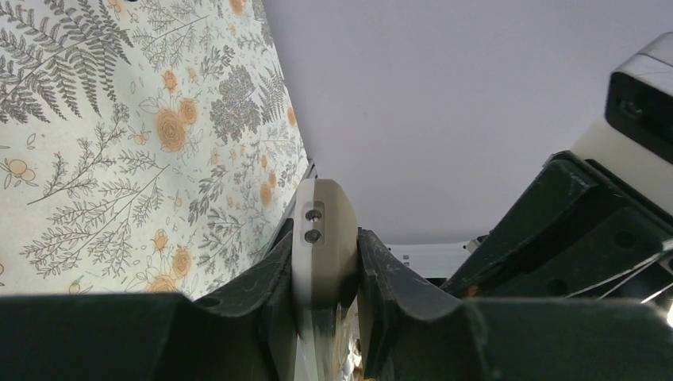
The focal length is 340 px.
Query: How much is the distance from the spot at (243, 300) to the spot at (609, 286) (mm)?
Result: It's about 163 mm.
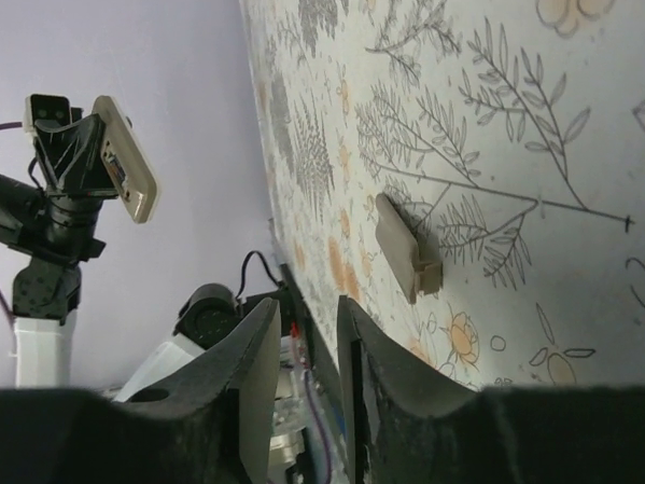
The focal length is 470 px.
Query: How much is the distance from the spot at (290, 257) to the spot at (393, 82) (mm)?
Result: It's about 473 mm.
